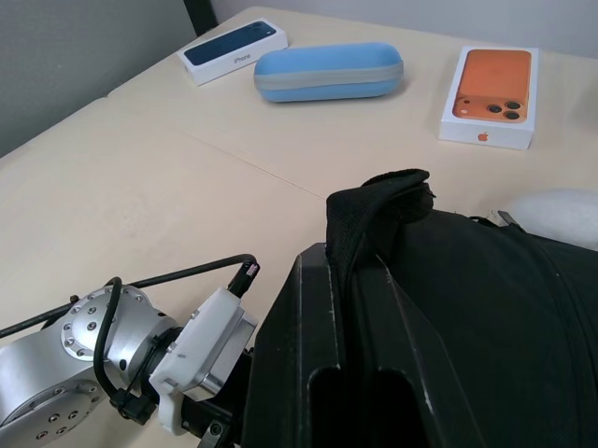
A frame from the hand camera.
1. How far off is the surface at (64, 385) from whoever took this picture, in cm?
About 20.0 centimeters from the camera.
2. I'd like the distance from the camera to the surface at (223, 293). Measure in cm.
About 18.5 centimeters.
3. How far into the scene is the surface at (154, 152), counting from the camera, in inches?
18.8 inches.
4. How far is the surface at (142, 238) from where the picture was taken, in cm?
Estimated at 37.8 centimeters.
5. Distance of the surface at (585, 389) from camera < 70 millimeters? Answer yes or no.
No.
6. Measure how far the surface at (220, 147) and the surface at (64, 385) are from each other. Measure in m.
My estimate is 0.319 meters.
